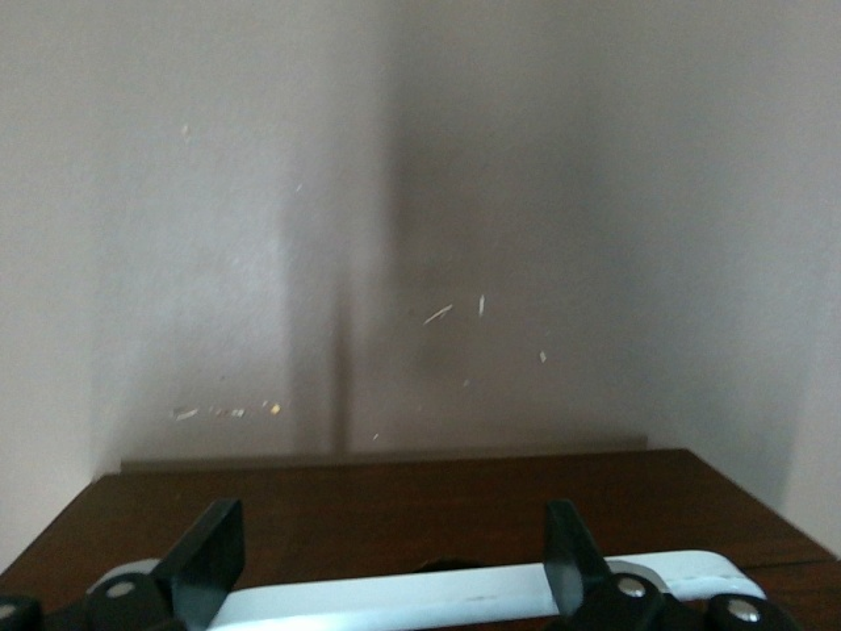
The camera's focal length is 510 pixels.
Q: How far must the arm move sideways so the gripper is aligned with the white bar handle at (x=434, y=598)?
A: right: 13 millimetres
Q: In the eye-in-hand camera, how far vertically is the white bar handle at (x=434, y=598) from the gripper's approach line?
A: down: 8 millimetres
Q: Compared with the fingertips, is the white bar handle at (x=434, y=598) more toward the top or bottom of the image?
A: bottom
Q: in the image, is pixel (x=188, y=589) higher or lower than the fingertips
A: lower
